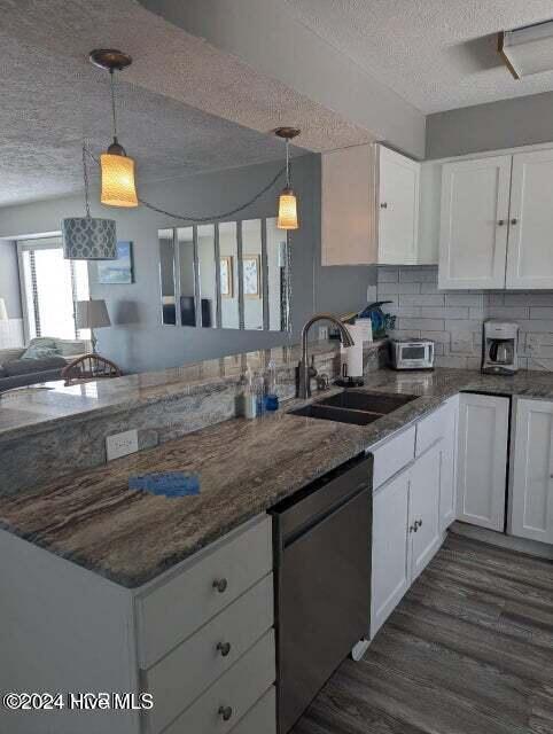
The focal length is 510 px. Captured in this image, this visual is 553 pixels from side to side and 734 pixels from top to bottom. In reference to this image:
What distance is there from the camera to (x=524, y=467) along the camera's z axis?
2658mm

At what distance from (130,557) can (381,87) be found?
2.48 m

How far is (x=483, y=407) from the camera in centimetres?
275

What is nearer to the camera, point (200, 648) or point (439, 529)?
point (200, 648)

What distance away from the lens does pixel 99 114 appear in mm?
3119

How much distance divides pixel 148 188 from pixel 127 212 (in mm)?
432

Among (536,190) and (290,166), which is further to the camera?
(290,166)

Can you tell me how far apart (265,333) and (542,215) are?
2.43 m

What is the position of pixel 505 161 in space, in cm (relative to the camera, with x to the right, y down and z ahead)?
(126, -114, 281)

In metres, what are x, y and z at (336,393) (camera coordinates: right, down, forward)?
(0.31, 0.14, 2.60)

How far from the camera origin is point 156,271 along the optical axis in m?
5.39

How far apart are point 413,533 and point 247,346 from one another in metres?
2.76

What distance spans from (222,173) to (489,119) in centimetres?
252

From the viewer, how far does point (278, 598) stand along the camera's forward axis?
4.58 feet

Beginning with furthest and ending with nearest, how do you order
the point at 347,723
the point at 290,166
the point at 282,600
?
1. the point at 290,166
2. the point at 347,723
3. the point at 282,600

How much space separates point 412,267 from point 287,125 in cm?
141

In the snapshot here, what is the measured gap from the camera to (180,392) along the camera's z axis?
183 cm

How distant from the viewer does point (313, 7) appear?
182 centimetres

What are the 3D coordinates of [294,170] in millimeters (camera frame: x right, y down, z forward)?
(148, -1639, 4238)

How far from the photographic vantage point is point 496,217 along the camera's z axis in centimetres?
286

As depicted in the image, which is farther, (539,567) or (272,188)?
(272,188)

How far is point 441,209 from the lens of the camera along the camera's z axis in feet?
9.94

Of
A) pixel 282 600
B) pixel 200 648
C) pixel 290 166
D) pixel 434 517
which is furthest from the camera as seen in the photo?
pixel 290 166
